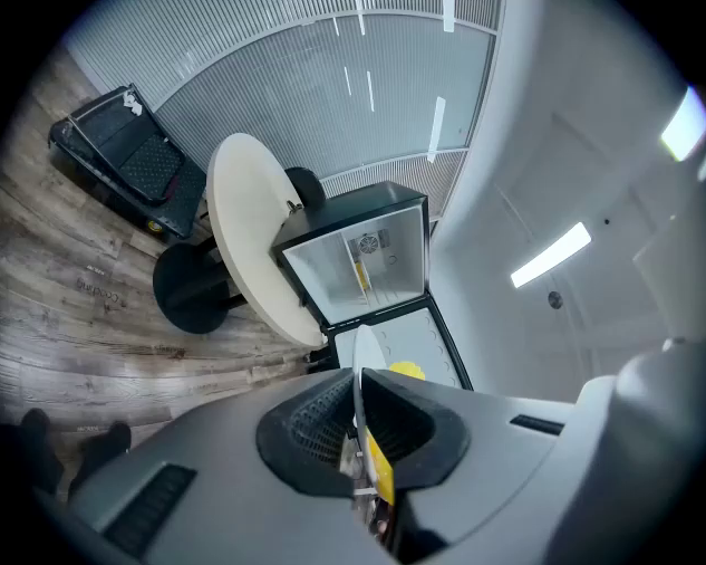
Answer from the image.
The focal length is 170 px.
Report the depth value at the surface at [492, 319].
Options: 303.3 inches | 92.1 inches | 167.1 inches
92.1 inches
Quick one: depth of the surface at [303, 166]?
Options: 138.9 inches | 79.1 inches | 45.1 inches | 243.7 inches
45.1 inches
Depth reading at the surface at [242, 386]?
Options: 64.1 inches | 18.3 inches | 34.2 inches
34.2 inches
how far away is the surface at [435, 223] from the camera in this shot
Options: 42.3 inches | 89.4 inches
89.4 inches
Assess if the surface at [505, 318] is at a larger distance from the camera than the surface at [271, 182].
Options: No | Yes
Yes
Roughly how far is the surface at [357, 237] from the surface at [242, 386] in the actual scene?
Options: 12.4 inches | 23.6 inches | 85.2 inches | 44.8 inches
44.8 inches
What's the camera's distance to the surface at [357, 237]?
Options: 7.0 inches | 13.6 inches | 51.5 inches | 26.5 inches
26.5 inches
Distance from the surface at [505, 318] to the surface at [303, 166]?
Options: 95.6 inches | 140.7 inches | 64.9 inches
140.7 inches
